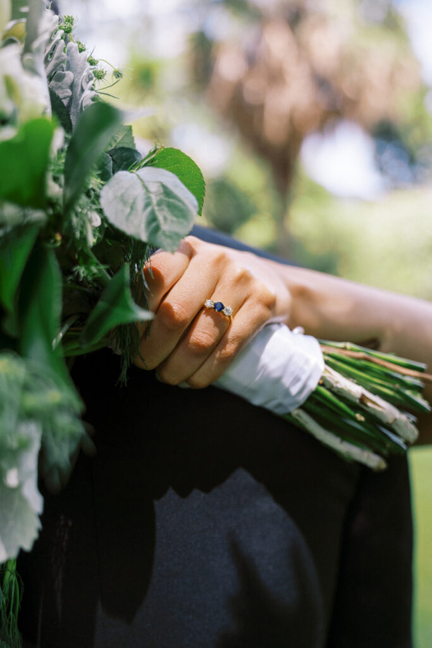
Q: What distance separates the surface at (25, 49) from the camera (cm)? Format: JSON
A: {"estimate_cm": 34.8}
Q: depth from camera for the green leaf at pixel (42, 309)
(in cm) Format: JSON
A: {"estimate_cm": 32.4}
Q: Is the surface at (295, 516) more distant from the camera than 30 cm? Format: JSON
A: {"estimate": true}
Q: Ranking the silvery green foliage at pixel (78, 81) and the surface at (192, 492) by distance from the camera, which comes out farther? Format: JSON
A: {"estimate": "surface at (192, 492)"}
